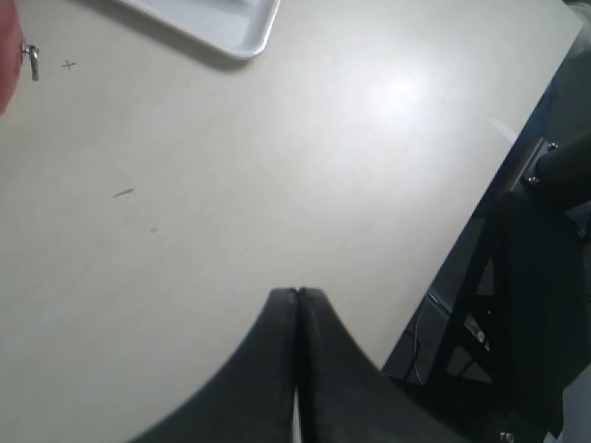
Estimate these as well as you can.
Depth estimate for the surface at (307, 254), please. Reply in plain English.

Somewhere near 35.6 centimetres.

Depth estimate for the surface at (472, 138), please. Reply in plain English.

Somewhere near 49.7 centimetres.

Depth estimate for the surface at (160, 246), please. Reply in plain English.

Somewhere near 31.1 centimetres.

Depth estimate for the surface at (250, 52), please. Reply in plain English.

Somewhere near 40.1 centimetres.

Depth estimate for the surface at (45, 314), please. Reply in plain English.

Somewhere near 26.9 centimetres.

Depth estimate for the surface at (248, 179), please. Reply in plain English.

Somewhere near 35.9 centimetres.

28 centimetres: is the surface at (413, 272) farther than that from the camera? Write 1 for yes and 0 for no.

1

